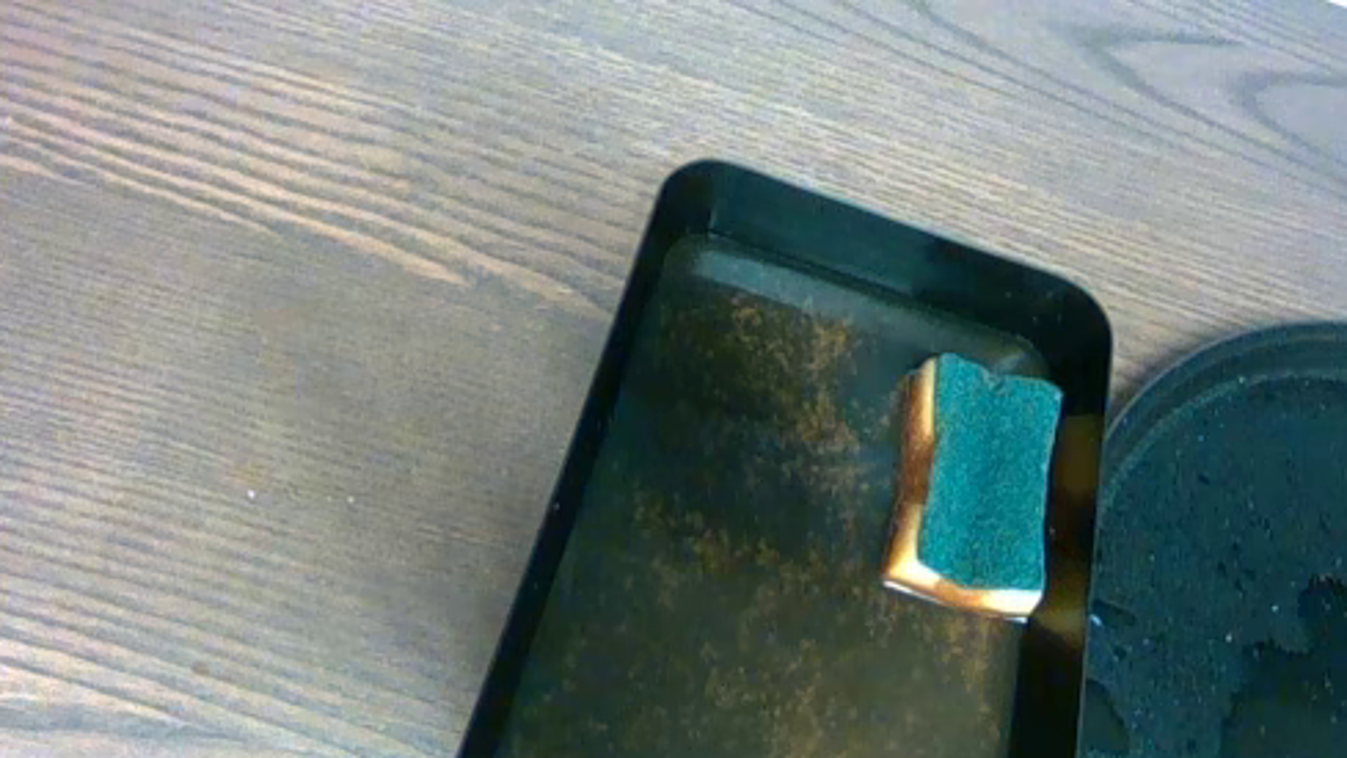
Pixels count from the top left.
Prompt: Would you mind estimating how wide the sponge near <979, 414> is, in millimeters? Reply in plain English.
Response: The true width of the sponge near <979, 414> is 53 mm.

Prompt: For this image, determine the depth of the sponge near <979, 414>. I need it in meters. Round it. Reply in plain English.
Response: Looking through the camera, the sponge near <979, 414> is about 0.34 m away.

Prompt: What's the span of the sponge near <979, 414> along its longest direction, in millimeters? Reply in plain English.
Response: Along its longest axis, the sponge near <979, 414> measures 92 mm.

